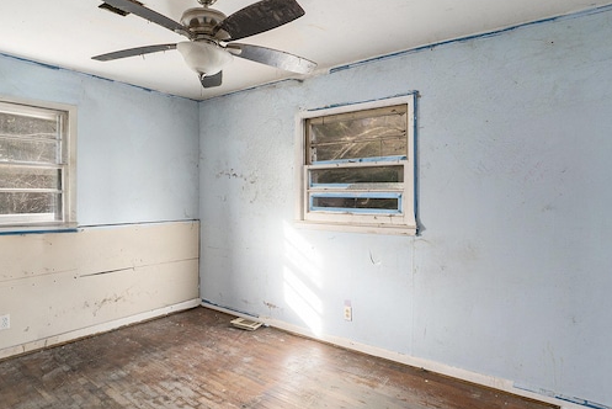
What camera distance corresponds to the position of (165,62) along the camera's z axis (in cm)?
308

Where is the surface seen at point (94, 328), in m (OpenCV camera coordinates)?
(-2.03, 1.18, 3.51)

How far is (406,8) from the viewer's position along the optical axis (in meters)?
2.25

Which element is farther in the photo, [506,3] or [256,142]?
[256,142]

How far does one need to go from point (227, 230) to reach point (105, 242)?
125 cm

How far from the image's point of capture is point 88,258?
11.3 feet

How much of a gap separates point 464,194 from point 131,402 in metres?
2.69

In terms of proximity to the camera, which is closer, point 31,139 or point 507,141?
point 507,141

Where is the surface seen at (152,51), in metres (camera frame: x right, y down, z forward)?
(-0.85, -0.85, 1.96)

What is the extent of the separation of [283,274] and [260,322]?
0.60 meters

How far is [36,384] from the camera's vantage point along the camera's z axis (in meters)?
2.60

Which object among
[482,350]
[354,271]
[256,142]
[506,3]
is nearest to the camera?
[506,3]

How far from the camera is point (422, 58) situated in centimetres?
286

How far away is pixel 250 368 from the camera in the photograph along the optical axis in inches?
115

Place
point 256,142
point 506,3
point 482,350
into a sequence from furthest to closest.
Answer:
point 256,142, point 482,350, point 506,3

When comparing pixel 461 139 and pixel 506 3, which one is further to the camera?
pixel 461 139

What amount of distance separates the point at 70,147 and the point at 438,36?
328 cm

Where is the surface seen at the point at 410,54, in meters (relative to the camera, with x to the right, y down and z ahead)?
(0.82, -1.19, 2.91)

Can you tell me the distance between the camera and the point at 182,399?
2481 millimetres

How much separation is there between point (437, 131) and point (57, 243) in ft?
11.1

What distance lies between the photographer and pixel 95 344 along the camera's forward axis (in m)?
3.30

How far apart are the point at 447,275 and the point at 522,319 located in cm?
52

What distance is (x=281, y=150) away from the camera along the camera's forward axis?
369 cm
